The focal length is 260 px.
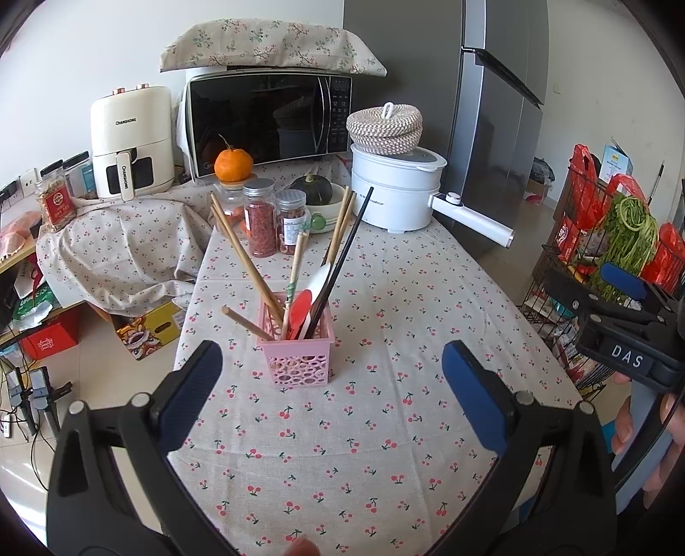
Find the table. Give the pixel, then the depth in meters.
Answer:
[407, 299], 0.440 meters

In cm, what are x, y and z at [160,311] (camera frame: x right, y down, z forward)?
(-46.9, 11.6, 60.9)

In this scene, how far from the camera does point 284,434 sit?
25.1cm

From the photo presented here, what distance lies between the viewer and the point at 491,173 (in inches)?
28.50

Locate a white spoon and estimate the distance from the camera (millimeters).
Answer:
(317,278), 268 millimeters

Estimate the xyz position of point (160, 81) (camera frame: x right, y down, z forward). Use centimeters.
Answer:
(-54.9, -60.5, 54.6)

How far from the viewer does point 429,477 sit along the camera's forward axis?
0.668 ft

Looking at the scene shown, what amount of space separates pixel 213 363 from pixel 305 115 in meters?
0.683

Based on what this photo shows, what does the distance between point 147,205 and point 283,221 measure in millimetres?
365

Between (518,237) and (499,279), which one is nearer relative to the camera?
(499,279)

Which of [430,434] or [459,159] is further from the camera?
[459,159]

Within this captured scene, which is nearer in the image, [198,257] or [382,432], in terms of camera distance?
[382,432]

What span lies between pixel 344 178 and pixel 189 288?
58.9cm

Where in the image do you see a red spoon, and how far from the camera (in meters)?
[298,310], 0.194 meters

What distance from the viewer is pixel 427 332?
1.252 feet

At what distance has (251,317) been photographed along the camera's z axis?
390 mm

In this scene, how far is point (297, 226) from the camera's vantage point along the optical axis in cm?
48.7

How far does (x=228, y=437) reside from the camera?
9.36 inches

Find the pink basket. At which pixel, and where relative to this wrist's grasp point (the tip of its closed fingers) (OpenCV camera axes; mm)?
(296, 357), offset (-37, 59, 134)

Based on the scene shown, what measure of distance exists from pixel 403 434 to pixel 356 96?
102.1cm

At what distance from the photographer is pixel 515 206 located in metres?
1.086
